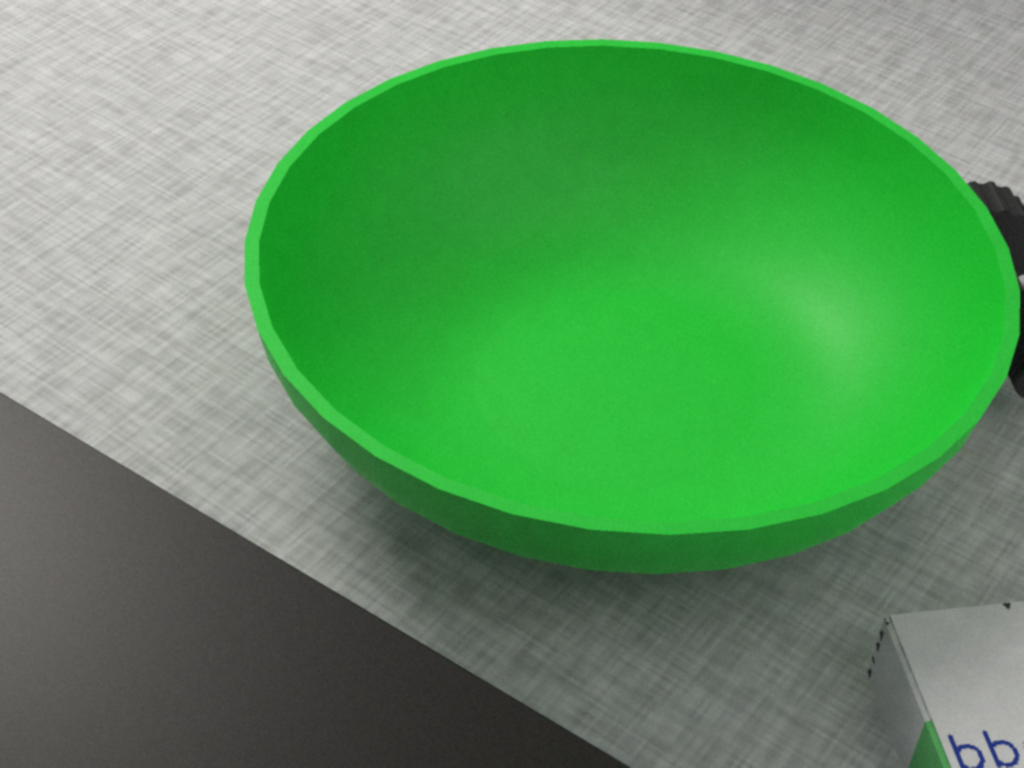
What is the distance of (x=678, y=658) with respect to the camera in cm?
32.4

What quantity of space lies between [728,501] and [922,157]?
95mm

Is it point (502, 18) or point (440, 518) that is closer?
point (440, 518)

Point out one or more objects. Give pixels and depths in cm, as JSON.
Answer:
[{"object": "bowl", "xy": [630, 302], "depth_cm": 39.6}]

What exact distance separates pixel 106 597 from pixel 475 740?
0.07 meters

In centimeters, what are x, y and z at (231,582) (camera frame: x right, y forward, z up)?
(-4.8, 28.0, -3.4)

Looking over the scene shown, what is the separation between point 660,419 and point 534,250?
0.06 metres

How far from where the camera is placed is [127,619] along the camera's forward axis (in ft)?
0.90

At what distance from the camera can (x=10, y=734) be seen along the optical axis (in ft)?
0.84

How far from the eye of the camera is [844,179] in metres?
0.39

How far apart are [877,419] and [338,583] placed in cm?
12.2

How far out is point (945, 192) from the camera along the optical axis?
37.0 centimetres

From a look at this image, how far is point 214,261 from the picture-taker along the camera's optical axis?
407 millimetres

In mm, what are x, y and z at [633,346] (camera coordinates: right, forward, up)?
(29, 384, 9)

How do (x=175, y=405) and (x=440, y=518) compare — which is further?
(x=175, y=405)

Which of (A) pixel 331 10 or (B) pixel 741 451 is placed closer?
(B) pixel 741 451

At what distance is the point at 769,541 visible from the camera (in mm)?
296

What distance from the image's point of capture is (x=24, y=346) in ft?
1.25
